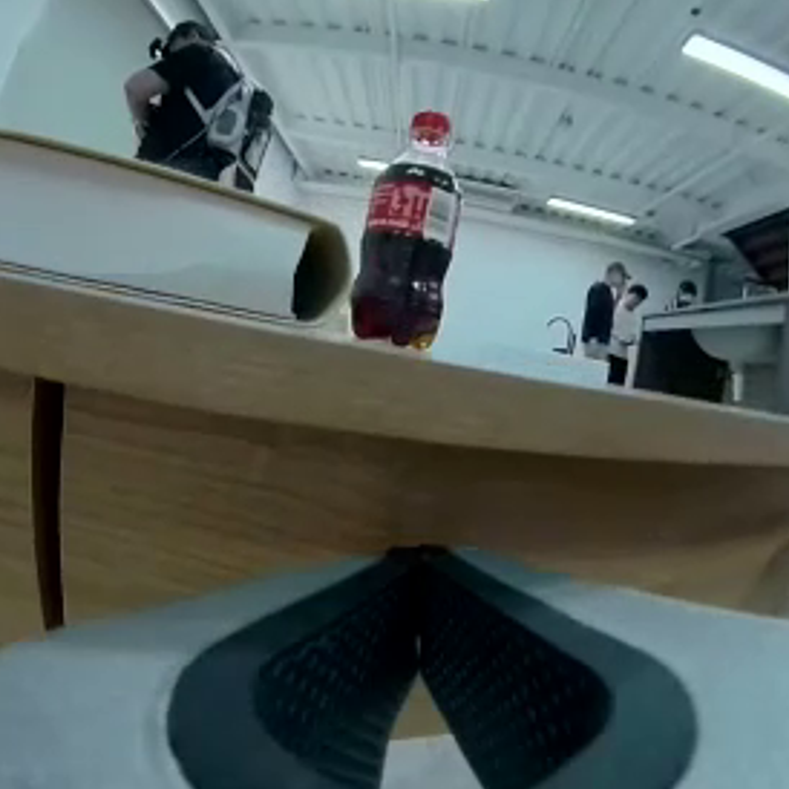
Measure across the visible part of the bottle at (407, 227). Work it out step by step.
True span ≈ 5.3 cm
Endpoints: (367, 221), (455, 236)
Span in the image = √((455 - 367)² + (236 - 221)²) = 89 px
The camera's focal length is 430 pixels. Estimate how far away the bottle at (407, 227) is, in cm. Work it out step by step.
Distance from the camera = focal length × true span / span in the image = 430 × 5.3 / 89 = 25.6 cm
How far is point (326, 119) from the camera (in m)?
4.863
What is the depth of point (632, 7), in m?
2.324
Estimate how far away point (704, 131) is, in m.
3.219
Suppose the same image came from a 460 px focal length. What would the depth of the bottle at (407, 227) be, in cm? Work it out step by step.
Distance from the camera = focal length × true span / span in the image = 460 × 5.3 / 89 = 27.4 cm
